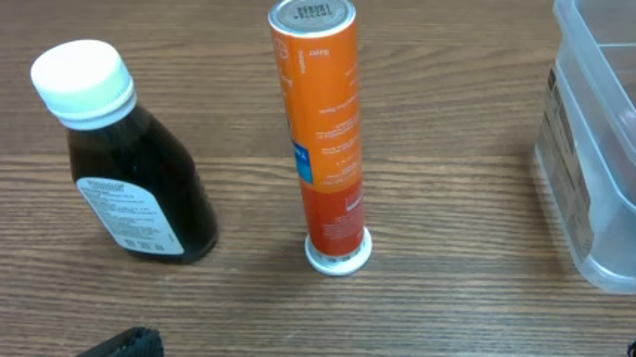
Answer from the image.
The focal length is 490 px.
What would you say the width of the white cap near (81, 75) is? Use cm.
~3.0 cm
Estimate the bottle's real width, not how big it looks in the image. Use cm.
~4.5 cm
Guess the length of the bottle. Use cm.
~11.2 cm
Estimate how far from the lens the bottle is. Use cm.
~20.0 cm
